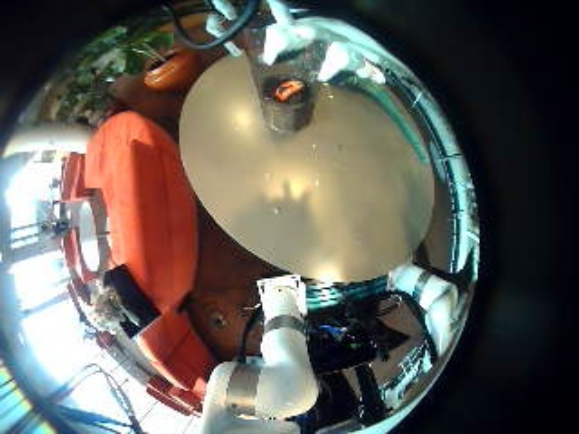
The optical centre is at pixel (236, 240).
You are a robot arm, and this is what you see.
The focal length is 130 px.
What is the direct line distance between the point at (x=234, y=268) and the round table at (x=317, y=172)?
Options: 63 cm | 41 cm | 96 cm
96 cm
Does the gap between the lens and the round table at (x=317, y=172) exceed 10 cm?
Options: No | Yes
Yes
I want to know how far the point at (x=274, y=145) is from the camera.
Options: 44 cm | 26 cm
26 cm
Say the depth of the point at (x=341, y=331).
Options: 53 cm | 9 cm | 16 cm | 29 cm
29 cm
